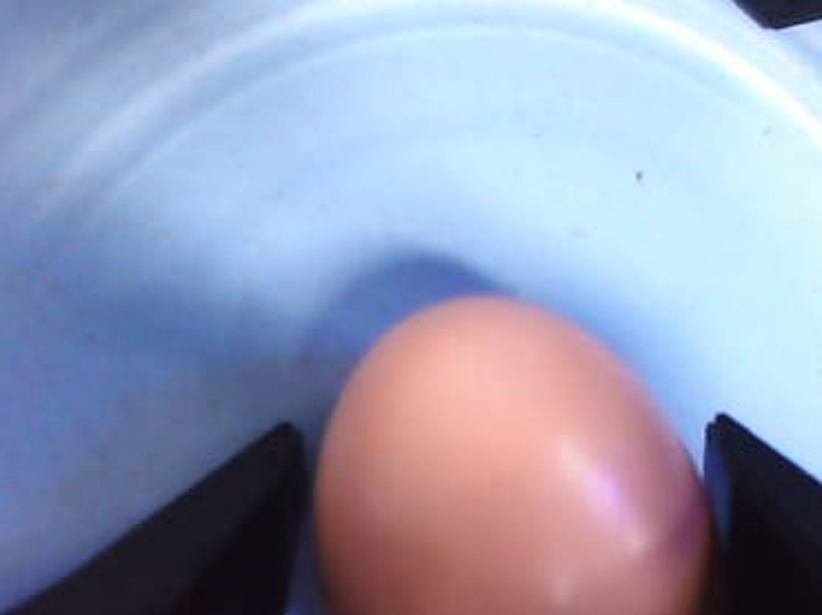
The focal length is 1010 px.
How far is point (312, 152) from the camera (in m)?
0.145
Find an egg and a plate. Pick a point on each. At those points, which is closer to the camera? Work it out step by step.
Egg: at (514, 531), depth ≈ 9.8 cm
Plate: at (316, 36), depth ≈ 14.2 cm
Compare the depths: 9.8 < 14.2
Answer: egg
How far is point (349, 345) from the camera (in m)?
0.145
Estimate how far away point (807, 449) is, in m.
0.156
